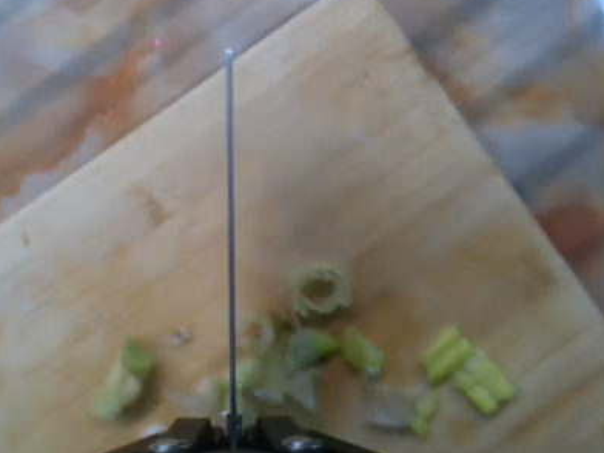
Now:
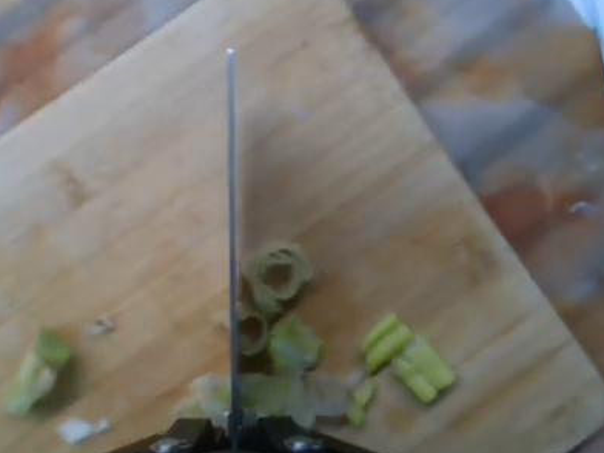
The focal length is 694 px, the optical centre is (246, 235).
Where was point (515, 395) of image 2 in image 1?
[571, 406]
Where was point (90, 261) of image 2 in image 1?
[168, 277]
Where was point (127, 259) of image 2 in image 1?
[202, 275]
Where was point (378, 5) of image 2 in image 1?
[434, 36]
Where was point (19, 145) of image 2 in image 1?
[104, 171]
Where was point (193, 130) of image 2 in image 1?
[263, 155]
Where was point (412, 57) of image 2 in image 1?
[466, 84]
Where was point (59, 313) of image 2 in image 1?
[140, 325]
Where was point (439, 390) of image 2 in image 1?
[500, 402]
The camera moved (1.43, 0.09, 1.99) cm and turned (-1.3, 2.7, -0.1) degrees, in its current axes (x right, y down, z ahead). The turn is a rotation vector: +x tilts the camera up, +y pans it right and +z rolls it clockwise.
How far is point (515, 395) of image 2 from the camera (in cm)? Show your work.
Same point in image 1: (571, 406)
Lens distortion: small
Without the rotation = (571, 406) rotated by (1.3, -2.7, 0.1) degrees = (530, 387)
Parallax in x = 530 - 515 = 15 px
Pixels from centre = 530 - 246 = 284 px
Depth = (focal length · move right - pixels from centre · move ahead) / parallax = (694 · 1.43 - 284 · 1.99) / 15 = (992.42 - 565.16) / 15 = 427.26 / 15 = 28.5 cm
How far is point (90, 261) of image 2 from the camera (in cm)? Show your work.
Same point in image 1: (168, 277)
Lens distortion: small
Without the rotation = (168, 277) rotated by (1.3, -2.7, 0.1) degrees = (135, 261)
Parallax in x = 135 - 90 = 45 px
Pixels from centre = 135 - 246 = -111 px
Depth = (focal length · move right - pixels from centre · move ahead) / parallax = (694 · 1.43 - (-111) · 1.99) / 45 = (992.42 - (-220.89)) / 45 = 1213.31 / 45 = 27.0 cm
